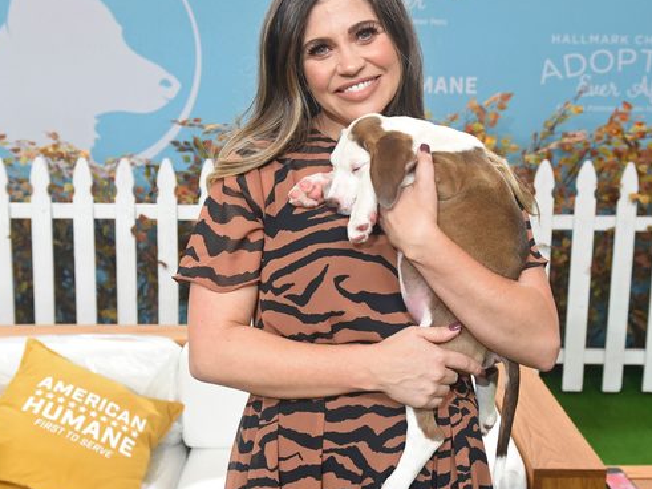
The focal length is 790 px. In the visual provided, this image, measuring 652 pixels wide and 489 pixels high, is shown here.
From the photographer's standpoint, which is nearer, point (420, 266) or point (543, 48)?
point (420, 266)

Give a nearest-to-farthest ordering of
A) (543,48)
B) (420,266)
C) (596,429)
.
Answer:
1. (420,266)
2. (596,429)
3. (543,48)

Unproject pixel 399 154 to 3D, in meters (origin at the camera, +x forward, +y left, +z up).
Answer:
(1.27, -0.12, 0.14)

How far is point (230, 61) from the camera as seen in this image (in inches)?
191

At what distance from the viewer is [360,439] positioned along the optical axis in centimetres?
134

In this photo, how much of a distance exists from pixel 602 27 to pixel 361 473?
4.11 m

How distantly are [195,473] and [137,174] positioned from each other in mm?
2634

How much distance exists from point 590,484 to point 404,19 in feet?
4.18

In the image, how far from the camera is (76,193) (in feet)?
13.8

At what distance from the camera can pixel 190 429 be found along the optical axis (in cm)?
279

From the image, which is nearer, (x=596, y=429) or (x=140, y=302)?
(x=596, y=429)

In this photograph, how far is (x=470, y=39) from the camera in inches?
188

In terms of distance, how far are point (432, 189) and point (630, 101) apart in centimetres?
393

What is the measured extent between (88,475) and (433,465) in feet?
4.56

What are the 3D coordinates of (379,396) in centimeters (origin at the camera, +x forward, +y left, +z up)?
(135, -9, -26)

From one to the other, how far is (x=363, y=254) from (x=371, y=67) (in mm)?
334

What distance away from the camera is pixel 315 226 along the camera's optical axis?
1.37 m

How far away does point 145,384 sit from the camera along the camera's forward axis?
277 centimetres

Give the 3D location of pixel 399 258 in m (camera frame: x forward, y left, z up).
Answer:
(1.35, -0.13, -0.02)

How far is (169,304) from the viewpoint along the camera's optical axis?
14.2 feet

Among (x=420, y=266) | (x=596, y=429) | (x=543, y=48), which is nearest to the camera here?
(x=420, y=266)

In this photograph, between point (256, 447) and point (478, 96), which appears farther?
point (478, 96)

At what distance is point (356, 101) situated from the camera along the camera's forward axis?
1.41 m
